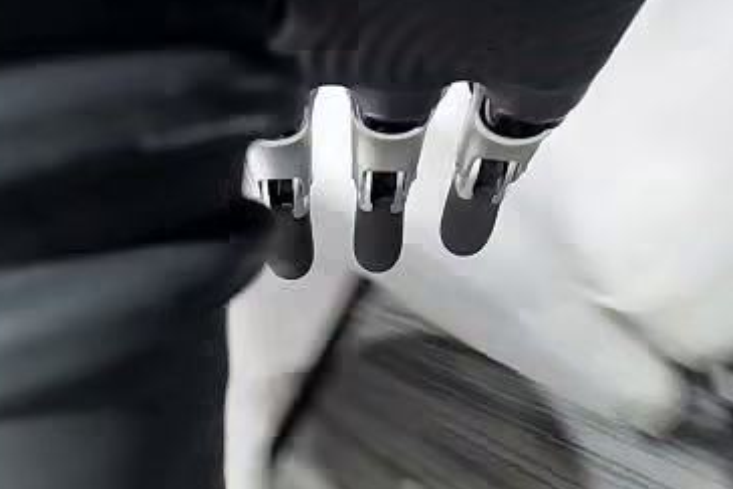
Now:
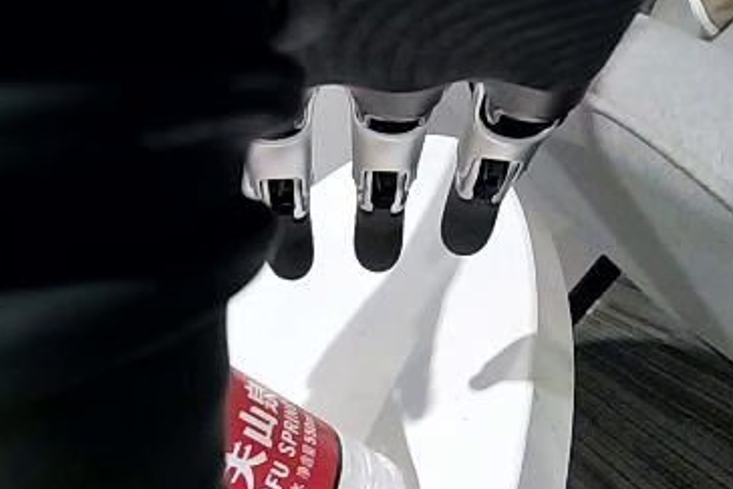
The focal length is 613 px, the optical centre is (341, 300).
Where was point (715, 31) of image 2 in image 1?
hidden
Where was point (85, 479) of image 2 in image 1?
on the gripper
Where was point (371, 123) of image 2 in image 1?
on the gripper
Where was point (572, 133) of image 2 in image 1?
hidden
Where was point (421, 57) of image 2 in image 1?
on the gripper
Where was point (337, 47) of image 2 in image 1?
on the gripper
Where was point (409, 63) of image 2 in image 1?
on the gripper
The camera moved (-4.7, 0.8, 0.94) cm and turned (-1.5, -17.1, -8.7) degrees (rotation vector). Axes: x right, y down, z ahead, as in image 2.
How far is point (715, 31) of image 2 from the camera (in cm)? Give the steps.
Same point in image 1: hidden, so can't triangulate
Depth by eye ≈ 47.7 cm
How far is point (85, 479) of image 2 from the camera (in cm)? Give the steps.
Same point in image 1: it moves with the camera, so can't triangulate
Depth by eye ≈ 5.6 cm
